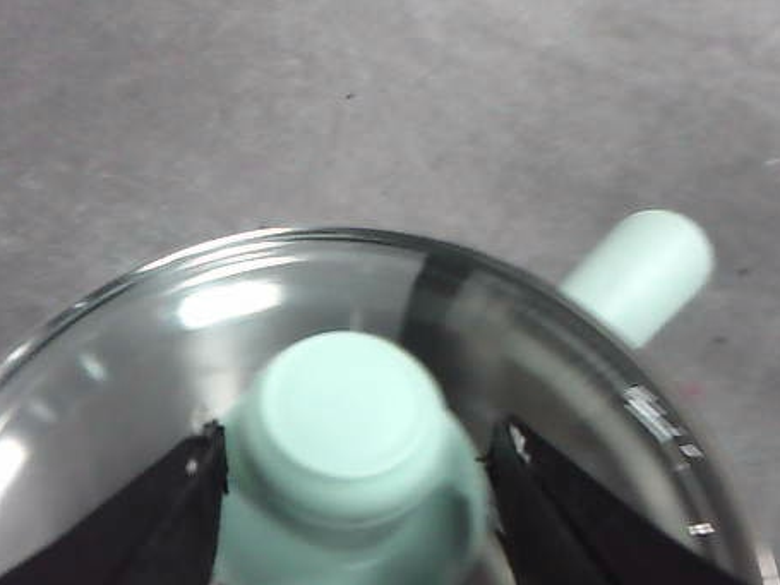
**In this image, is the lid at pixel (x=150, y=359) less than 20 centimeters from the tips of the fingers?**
yes

